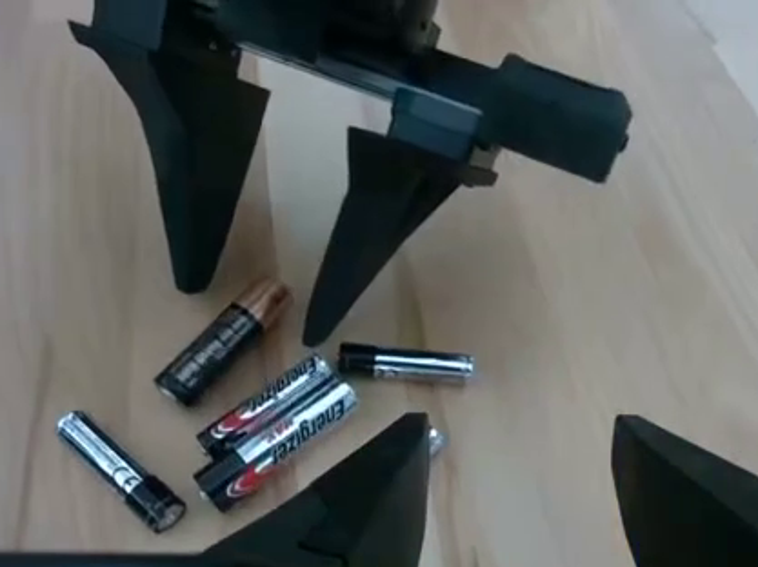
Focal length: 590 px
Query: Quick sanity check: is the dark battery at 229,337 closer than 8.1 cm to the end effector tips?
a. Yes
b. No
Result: b. No
